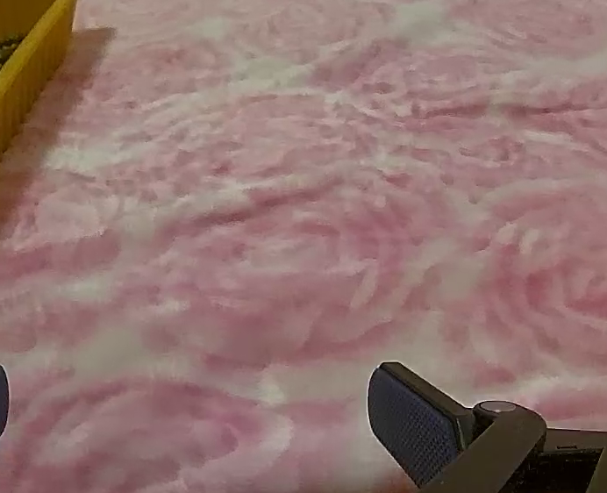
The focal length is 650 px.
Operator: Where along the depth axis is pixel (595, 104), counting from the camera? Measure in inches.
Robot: I'd estimate 15.3 in.
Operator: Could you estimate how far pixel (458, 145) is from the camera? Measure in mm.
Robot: The camera is 361 mm from pixel (458, 145).
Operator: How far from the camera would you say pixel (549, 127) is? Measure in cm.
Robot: The camera is 37.0 cm from pixel (549, 127).
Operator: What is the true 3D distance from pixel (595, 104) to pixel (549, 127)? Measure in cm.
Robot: About 4.9 cm, straight-line.
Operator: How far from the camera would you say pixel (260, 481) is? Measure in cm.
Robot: It's roughly 22.0 cm from the lens.
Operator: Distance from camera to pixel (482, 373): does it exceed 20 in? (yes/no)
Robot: no
